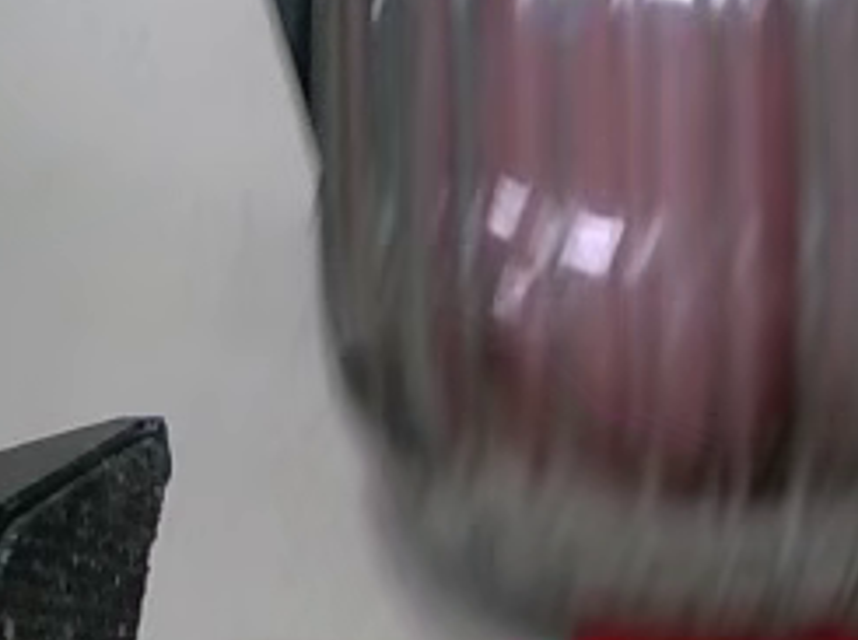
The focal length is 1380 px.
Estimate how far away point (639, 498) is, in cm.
8.4
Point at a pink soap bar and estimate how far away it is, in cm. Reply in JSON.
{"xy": [639, 75], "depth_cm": 8.2}
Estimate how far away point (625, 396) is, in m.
0.08
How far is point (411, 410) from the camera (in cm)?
8.7
